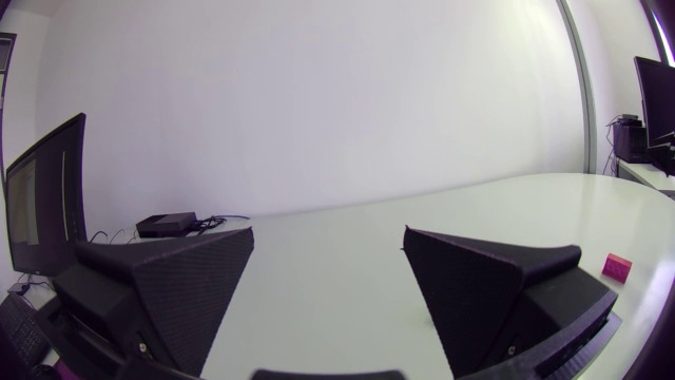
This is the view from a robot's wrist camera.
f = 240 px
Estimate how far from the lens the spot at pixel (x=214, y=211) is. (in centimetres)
81.6 centimetres
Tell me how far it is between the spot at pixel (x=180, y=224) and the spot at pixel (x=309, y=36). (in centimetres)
75.4 centimetres
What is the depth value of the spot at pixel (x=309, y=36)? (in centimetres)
70.6 centimetres
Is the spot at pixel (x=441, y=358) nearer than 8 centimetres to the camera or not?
No
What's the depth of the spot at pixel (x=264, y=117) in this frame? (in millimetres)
754 millimetres
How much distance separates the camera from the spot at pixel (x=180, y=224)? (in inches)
26.6 inches
